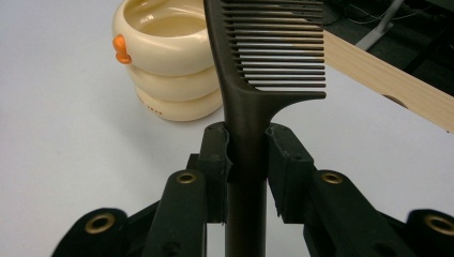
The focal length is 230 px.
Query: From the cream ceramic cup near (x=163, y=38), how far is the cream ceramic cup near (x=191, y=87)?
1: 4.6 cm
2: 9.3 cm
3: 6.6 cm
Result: 1
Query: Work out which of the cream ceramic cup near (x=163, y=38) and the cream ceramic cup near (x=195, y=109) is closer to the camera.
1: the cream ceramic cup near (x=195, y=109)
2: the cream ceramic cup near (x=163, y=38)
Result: 2
